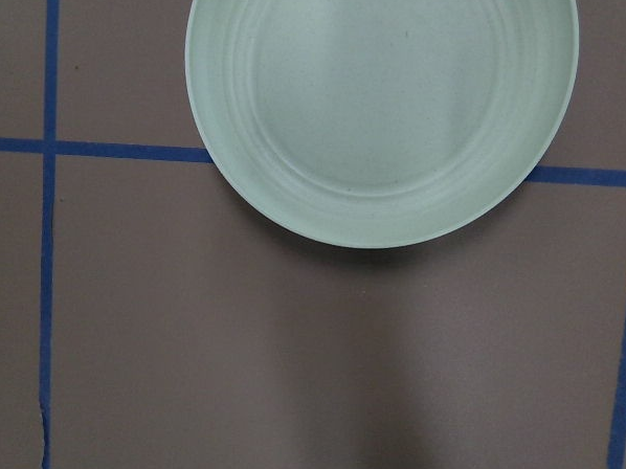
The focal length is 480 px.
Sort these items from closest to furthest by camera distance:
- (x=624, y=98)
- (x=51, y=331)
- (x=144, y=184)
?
(x=624, y=98)
(x=144, y=184)
(x=51, y=331)

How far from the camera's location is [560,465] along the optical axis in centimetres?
31.4

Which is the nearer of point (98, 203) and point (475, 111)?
point (475, 111)

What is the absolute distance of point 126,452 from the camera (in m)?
0.369

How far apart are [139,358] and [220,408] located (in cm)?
7.1

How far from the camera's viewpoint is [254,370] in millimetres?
346

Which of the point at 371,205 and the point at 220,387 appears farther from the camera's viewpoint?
the point at 220,387

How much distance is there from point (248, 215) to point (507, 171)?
16.9cm

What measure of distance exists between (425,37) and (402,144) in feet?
0.222

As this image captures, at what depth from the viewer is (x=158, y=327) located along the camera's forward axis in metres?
0.356

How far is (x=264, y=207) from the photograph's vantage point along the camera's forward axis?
0.990 feet

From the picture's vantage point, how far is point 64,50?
351mm

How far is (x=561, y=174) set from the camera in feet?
0.983

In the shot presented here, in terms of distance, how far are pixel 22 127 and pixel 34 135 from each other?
0.037 ft

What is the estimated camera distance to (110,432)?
37.0 cm

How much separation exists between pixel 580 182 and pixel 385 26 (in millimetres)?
156

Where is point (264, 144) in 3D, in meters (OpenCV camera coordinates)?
(-0.032, -0.059, 0.318)

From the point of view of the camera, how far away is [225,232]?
341 mm

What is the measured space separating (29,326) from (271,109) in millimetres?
253

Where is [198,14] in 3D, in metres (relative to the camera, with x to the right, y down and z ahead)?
(-0.071, -0.137, 0.300)

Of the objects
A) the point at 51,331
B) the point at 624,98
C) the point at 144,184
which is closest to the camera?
the point at 624,98

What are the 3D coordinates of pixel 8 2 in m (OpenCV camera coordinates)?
(-0.225, -0.171, 0.356)
